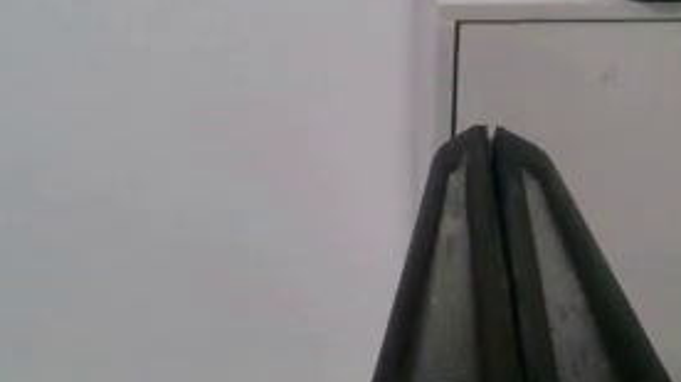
Give me the range from the camera to the spot at pixel <55, 13>. [m]
Answer:
0.690 metres.
Work out whether the spot at pixel <553, 62> or the spot at pixel <277, 186> is the more distant one.
Answer:
The spot at pixel <277, 186>.
I need to know: is the spot at pixel <267, 279> nearer the camera than the spot at pixel <509, 102> is? True or false?
Answer:
False.
How far is the spot at pixel <637, 195> from me, looking through this camera? [m]
Answer:
0.460 metres.
Depth of the spot at pixel <516, 62> from the viewer? [m]
Answer:
0.405 metres.
